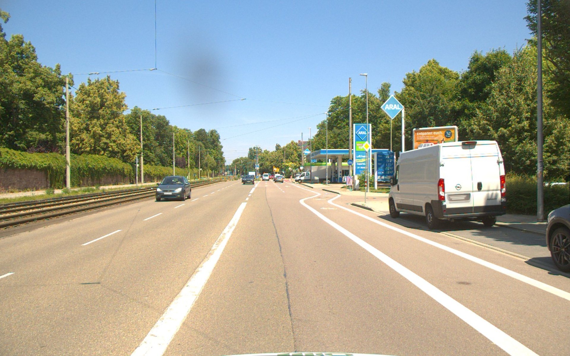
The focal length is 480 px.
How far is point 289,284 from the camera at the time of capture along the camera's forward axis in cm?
680

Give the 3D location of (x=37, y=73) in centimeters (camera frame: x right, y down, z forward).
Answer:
(-2382, -918, 4531)

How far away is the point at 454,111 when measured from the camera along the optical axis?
42.2 m

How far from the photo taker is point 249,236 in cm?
1186

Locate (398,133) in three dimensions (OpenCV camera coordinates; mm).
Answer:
(9761, -3592, 42832)

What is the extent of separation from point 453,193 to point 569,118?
15.5ft

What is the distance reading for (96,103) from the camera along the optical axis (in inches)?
2724

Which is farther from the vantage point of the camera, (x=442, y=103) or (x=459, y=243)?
(x=442, y=103)

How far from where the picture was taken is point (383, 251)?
32.1 feet

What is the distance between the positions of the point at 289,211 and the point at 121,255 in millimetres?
10590

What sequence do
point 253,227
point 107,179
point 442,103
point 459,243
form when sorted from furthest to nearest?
point 107,179 > point 442,103 > point 253,227 > point 459,243

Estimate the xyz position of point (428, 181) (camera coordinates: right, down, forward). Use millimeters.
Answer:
(4293, 185, 14777)

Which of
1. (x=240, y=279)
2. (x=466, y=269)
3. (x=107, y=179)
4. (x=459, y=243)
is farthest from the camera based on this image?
(x=107, y=179)

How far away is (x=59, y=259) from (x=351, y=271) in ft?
18.0

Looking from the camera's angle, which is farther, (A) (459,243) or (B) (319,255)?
(A) (459,243)

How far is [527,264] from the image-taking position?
27.5 ft

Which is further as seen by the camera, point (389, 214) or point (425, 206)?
point (389, 214)

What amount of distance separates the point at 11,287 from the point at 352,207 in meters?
17.3

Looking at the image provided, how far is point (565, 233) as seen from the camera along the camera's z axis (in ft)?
27.0

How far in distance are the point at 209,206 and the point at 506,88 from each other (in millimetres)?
18924

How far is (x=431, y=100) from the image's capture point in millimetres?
41470

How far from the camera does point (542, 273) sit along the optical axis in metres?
7.62

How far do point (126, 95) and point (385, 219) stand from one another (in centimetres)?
6605
